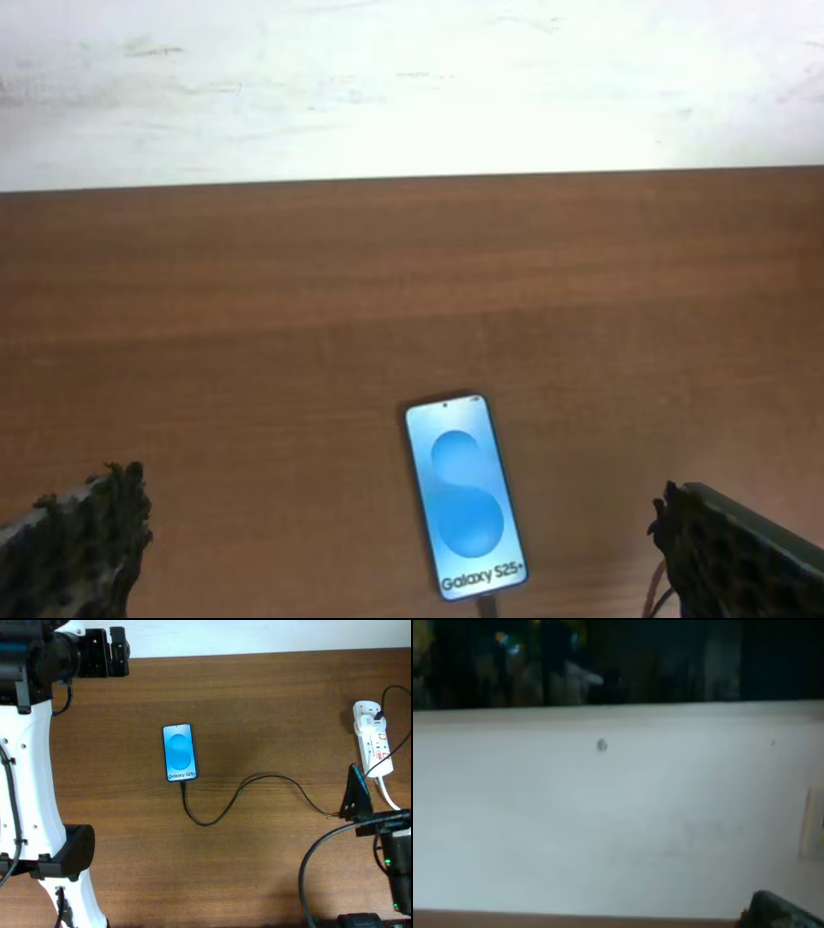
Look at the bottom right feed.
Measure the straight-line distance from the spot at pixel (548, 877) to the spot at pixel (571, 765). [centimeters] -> Approx. 22.2cm
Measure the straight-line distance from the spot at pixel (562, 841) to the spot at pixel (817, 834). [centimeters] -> Approx. 43.1cm
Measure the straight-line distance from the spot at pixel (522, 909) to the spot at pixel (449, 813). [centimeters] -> Approx. 23.4cm
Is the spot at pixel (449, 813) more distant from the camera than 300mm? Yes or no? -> Yes
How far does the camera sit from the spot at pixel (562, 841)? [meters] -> Approx. 0.664m
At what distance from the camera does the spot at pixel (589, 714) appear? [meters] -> Approx. 0.610m
